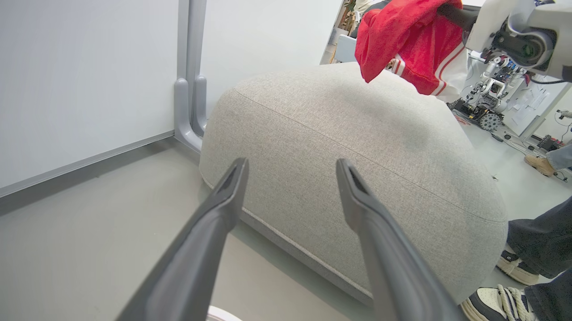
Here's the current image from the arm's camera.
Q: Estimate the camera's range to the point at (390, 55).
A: roughly 13.5 inches
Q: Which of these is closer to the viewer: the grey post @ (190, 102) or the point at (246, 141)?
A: the point at (246, 141)
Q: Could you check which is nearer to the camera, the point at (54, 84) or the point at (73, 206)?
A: the point at (54, 84)
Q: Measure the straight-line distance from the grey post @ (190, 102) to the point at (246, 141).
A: roughly 14.8 inches
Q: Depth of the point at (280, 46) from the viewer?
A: roughly 36.3 inches
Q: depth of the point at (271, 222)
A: roughly 16.5 inches
